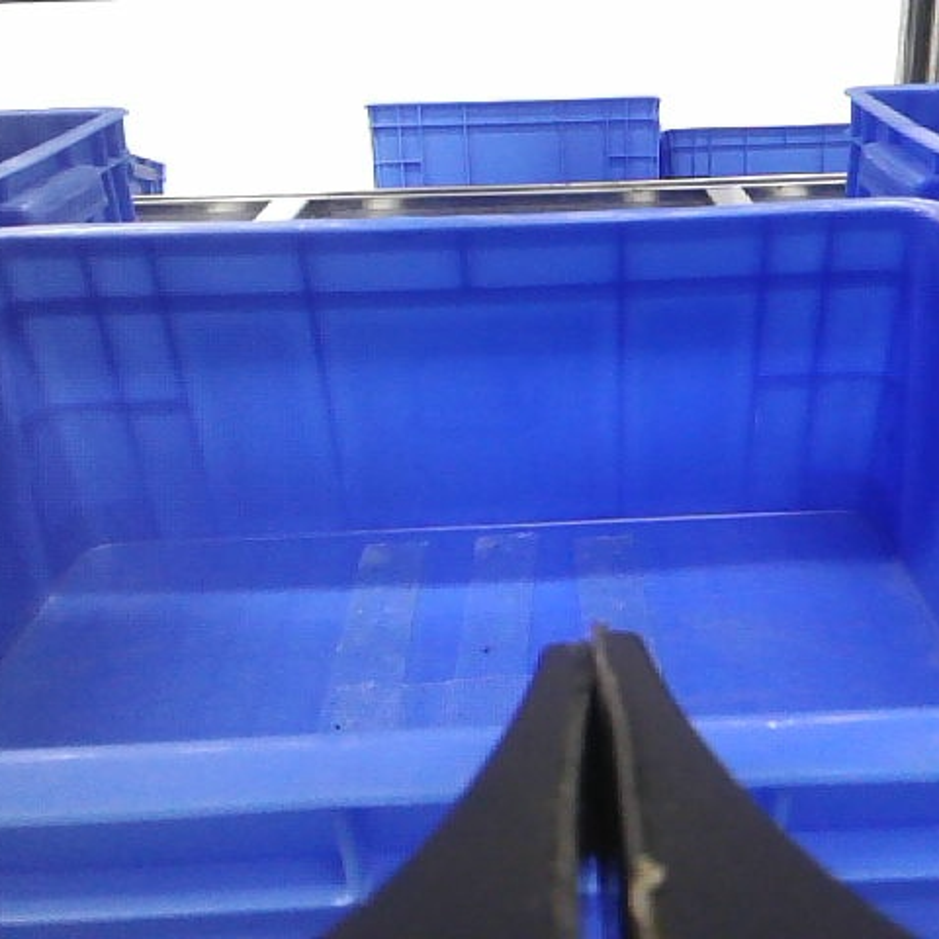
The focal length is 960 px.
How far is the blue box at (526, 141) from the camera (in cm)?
118.0
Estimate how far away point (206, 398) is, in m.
0.427
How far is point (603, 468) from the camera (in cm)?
45.1
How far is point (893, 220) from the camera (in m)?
0.401
